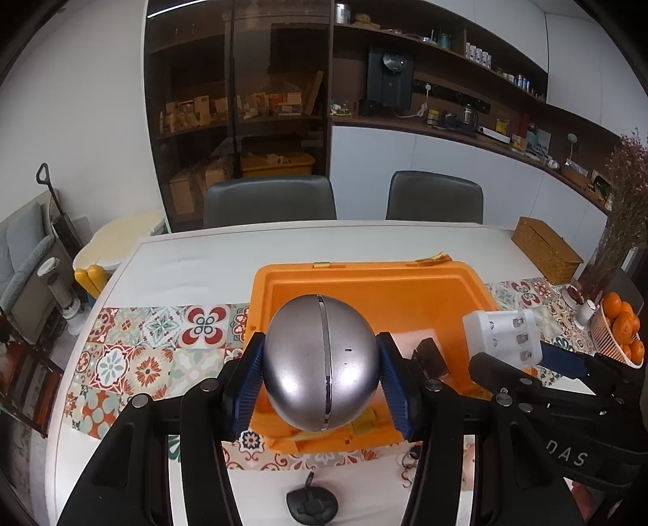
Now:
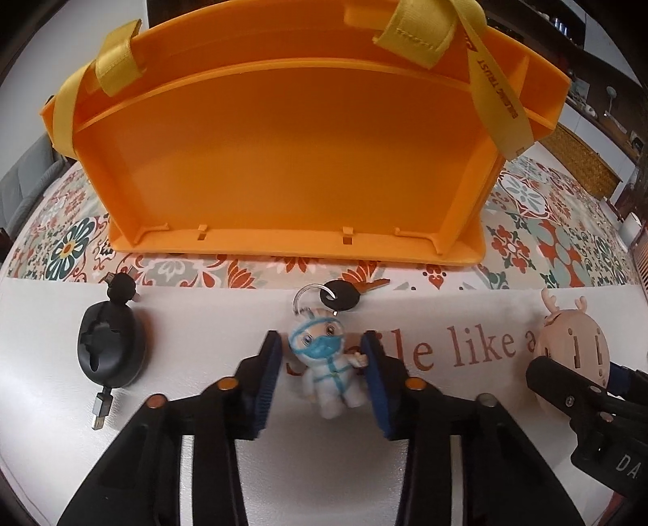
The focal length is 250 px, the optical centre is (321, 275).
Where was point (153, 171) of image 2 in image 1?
[334, 430]
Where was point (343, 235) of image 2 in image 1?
hidden
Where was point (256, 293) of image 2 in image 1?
[380, 461]
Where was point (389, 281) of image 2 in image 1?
hidden
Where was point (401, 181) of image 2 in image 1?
hidden
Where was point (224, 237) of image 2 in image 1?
[361, 440]
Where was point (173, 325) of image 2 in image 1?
[343, 485]
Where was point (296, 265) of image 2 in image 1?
[393, 444]
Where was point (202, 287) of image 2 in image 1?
[351, 464]
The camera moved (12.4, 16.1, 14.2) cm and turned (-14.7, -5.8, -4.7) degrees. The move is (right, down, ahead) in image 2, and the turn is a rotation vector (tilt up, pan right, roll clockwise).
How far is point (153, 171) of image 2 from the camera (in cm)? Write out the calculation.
Same point in image 1: (334, 430)
Lens distortion: too large to triangulate
Depth ≈ 11.1 cm
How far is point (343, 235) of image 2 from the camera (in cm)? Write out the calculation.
Same point in image 1: hidden, so can't triangulate
Depth ≈ 14.9 cm
